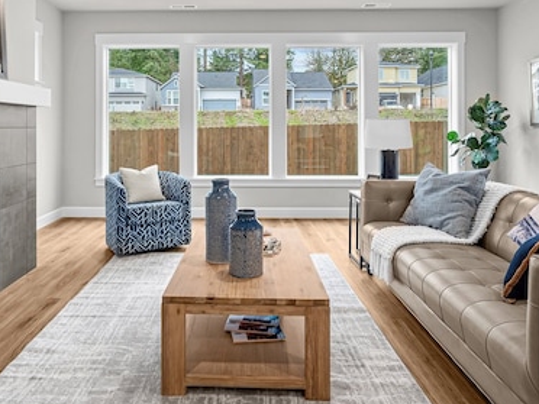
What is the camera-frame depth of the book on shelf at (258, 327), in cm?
247.1
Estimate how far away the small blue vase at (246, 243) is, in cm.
232.6
